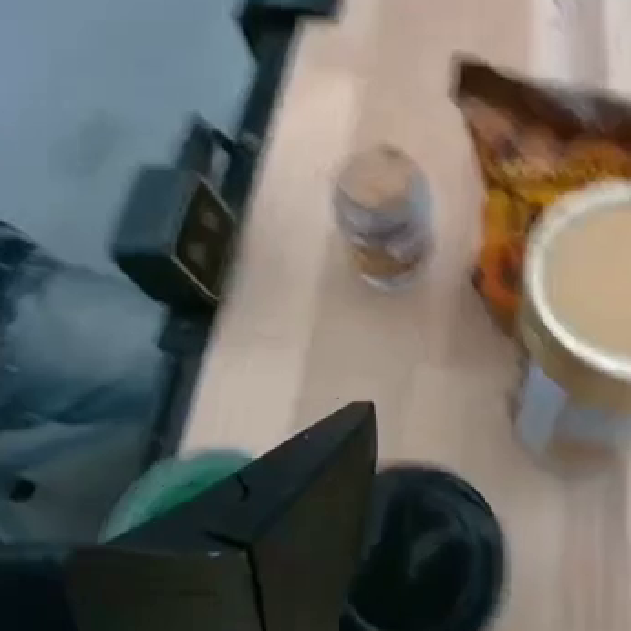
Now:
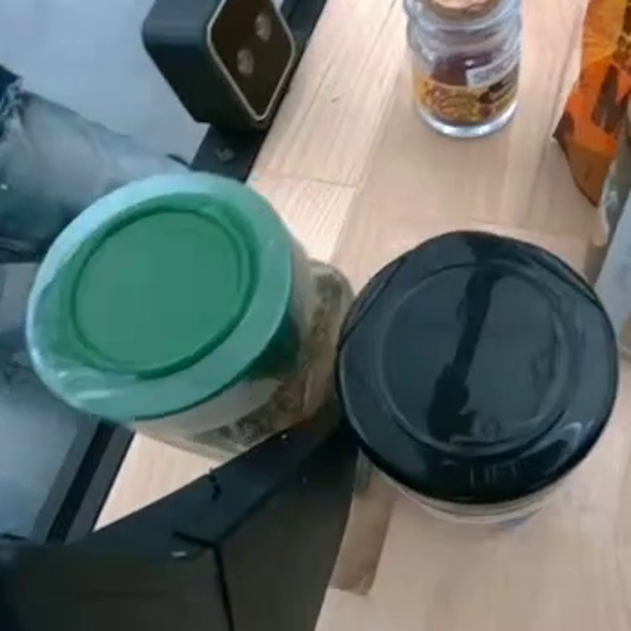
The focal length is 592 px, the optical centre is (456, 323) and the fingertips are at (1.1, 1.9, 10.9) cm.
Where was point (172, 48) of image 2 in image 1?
[138, 258]
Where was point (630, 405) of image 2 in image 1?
[556, 505]
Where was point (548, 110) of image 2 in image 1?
[462, 256]
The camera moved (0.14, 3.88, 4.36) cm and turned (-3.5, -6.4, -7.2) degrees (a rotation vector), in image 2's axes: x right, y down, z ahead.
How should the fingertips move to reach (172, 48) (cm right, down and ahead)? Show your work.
Same point in image 1: (138, 258)
Lens distortion: small
With the camera's turn undone = (138, 258) rotated by (3.5, 6.4, 7.2) degrees = (228, 192)
Disparity in y = 192 - 48 = 144 px
Pixels from centre = 192 - 323 = -131 px
Depth = (focal length * move down - pixels from centre * move ahead) / disparity = (592 * 3.88 - (-131) * 4.36) / 144 = (2296.96 - (-571.16)) / 144 = 2868.12 / 144 = 19.9 cm
Right of the camera ~ -9.7 cm
Down from the camera ~ -9.4 cm
From the fingertips = (right, down, depth) - fingertips = (-9.7, -9.4, 19.9) - (1.1, 1.9, 10.9) = (-10.8, -11.3, 9.0) cm
Would the fingertips close on that exact spot? no
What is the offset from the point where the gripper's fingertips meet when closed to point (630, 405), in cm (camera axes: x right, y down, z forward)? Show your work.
Same point in image 1: (556, 505)
Lens distortion: small
With the camera's turn undone = (556, 505) rotated by (3.5, 6.4, 7.2) degrees = (601, 485)
Disparity in y = 485 - 405 = 80 px
Pixels from centre = 485 - 323 = 162 px
Depth = (focal length * move down - pixels from centre * move ahead) / disparity = (592 * 3.88 - 162 * 4.36) / 80 = (2296.96 - 706.32) / 80 = 1590.64 / 80 = 19.9 cm
Right of the camera = (x - centre x) * depth / focal length = (630 - 456) * 19.9 / 592 = 5.8 cm
Down from the camera = (y - centre y) * depth / focal length = (405 - 323) * 19.9 / 592 = 2.8 cm
From the fingertips = (right, down, depth) - fingertips = (5.8, 2.8, 19.9) - (1.1, 1.9, 10.9) = (4.7, 0.9, 9.0) cm
Would the fingertips close on that exact spot? no
